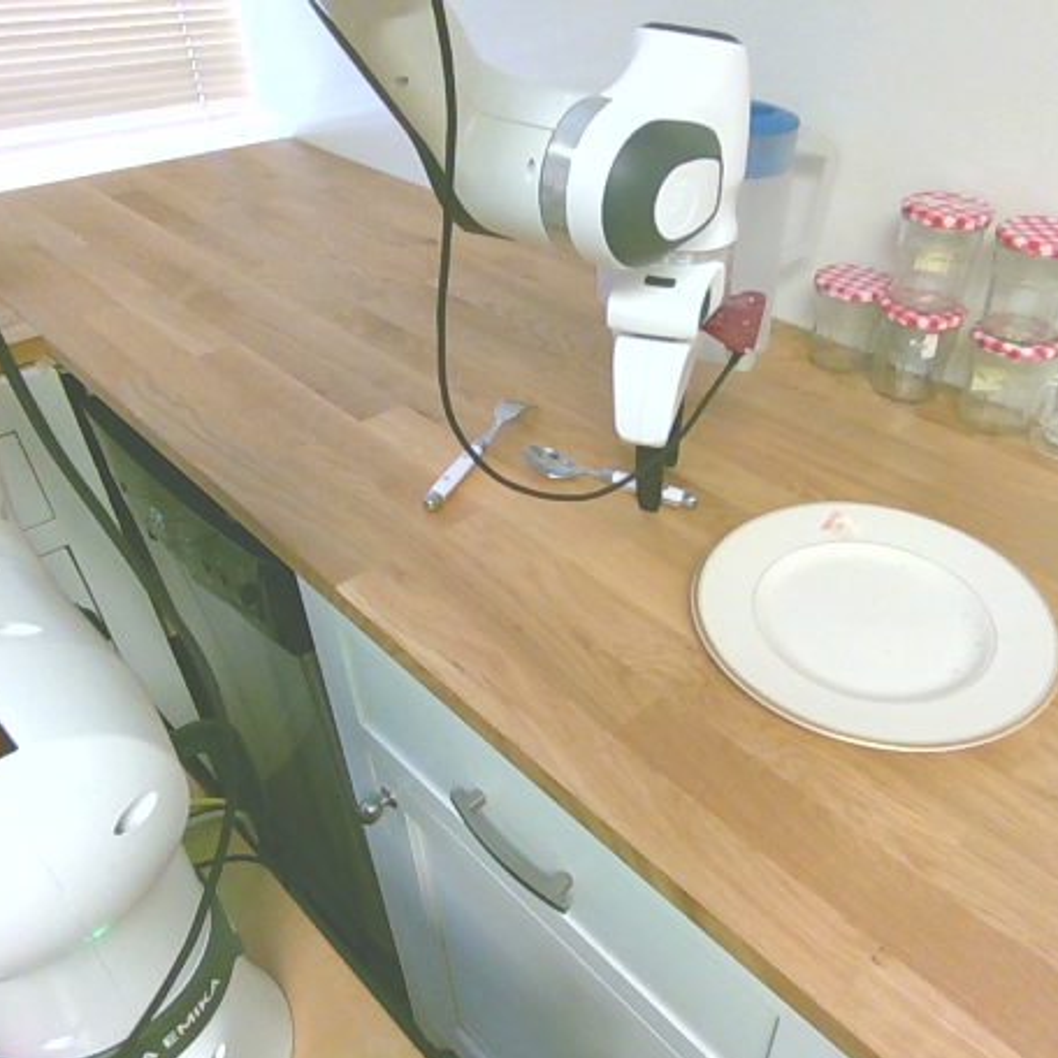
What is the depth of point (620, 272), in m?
0.636
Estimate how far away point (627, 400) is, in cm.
63.6
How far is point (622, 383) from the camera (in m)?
0.631
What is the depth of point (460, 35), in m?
0.519
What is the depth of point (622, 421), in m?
0.645
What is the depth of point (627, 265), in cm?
55.7
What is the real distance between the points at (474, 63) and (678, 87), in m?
0.121
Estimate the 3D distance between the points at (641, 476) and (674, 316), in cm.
15.5
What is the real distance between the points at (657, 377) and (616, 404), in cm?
3.7
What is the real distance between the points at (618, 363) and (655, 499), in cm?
14.8
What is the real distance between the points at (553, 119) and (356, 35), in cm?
12.2
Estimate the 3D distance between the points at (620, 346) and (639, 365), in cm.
1.8
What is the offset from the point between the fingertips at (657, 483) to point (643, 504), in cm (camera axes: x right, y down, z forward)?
-1.3, 2.0, -4.2
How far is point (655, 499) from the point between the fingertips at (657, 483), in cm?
5.2
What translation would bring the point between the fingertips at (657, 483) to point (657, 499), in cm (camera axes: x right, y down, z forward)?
-0.2, 1.7, -5.0
